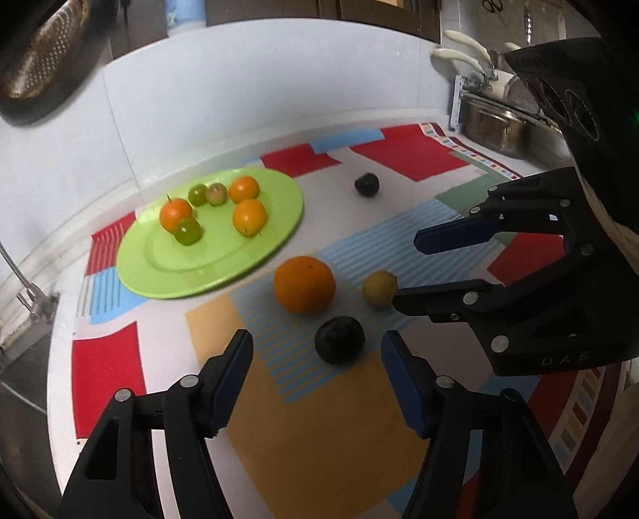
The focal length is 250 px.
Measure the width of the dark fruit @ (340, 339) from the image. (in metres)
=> About 0.030 m.
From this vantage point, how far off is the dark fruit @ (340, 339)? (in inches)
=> About 5.3 in.
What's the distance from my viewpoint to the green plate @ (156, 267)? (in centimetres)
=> About 20.4 cm.
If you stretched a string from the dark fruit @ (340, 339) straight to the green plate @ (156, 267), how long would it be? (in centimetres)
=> About 18.9 cm.
